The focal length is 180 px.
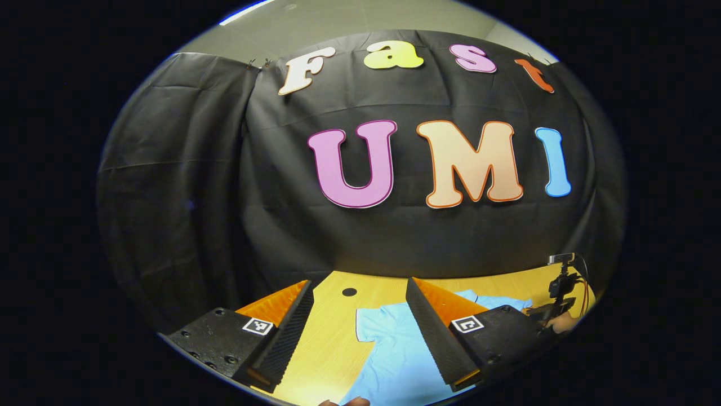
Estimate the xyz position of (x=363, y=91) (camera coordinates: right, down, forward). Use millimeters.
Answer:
(10, -452, 507)

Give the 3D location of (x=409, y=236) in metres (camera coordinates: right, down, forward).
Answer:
(0.156, 0.109, 0.550)

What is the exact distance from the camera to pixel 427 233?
0.53 m

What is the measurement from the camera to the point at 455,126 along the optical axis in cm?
42.9

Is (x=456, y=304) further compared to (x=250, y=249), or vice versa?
(x=250, y=249)

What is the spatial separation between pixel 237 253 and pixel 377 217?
649 millimetres

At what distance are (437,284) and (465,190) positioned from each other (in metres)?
0.36

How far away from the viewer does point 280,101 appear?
611 millimetres

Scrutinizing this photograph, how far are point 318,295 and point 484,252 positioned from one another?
0.58 m

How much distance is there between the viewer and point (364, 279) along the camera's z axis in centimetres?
61.4

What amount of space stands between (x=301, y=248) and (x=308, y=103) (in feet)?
2.17

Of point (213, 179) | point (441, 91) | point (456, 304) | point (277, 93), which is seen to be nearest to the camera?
point (456, 304)

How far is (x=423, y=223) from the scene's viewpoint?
524mm

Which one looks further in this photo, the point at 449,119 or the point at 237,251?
the point at 237,251

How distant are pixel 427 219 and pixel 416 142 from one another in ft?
0.86

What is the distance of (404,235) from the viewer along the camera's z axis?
553 millimetres

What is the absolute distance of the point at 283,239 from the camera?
0.69 meters

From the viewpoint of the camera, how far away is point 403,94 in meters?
0.47

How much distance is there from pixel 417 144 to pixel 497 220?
0.36 m

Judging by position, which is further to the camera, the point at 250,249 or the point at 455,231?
the point at 250,249

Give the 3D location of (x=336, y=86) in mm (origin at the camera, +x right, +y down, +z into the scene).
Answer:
(-88, -512, 533)

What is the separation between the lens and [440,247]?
526mm

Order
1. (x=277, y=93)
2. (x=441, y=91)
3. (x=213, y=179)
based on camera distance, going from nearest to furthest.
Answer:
(x=441, y=91), (x=213, y=179), (x=277, y=93)
